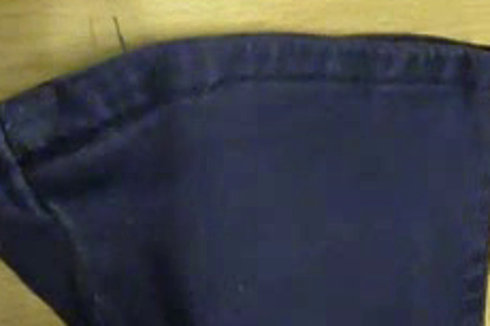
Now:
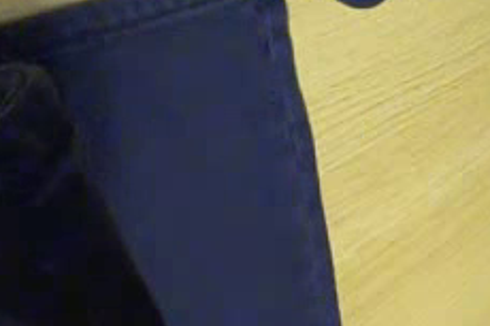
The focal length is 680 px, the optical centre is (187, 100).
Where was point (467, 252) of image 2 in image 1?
out of view
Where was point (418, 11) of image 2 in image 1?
out of view
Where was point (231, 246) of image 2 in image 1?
out of view
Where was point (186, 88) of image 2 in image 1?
out of view
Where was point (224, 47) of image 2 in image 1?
out of view
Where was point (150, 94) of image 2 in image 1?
out of view
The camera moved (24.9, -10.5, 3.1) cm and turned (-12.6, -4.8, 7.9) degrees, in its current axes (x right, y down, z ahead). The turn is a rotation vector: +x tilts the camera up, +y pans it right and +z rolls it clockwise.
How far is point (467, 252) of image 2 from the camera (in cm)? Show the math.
In image 1: out of view, so can't triangulate
Depth by eye ~ 37.6 cm
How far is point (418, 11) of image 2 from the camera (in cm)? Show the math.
In image 1: out of view, so can't triangulate
Depth by eye ~ 32.5 cm
